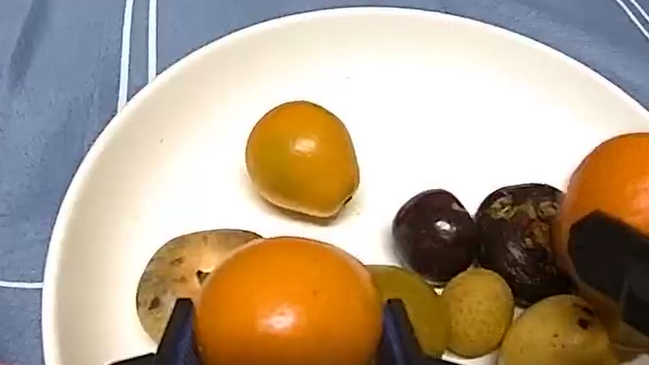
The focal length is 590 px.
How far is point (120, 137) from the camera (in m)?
0.19
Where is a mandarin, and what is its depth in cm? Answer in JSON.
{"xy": [288, 314], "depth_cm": 9.8}
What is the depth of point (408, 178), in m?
0.23
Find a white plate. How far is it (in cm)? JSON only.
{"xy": [468, 107], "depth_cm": 24.6}
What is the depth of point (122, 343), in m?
0.17
